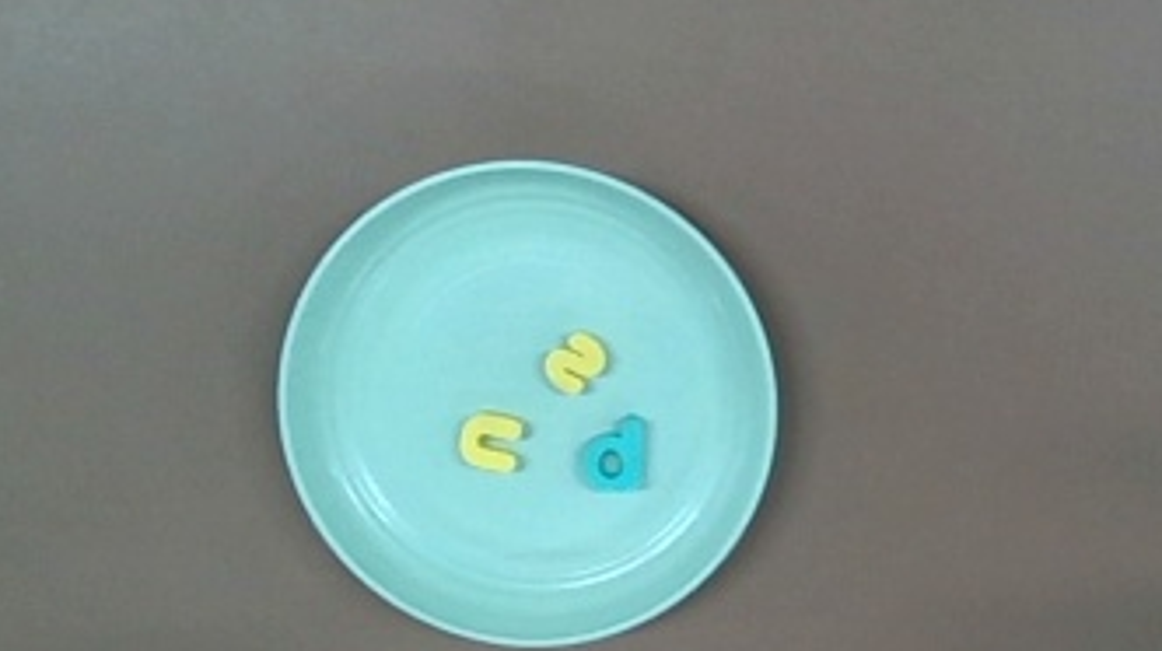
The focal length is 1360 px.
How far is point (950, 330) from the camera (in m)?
0.563
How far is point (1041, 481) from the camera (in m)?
0.576
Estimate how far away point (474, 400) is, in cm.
56.2
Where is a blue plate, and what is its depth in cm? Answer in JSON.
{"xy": [533, 295], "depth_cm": 55.3}
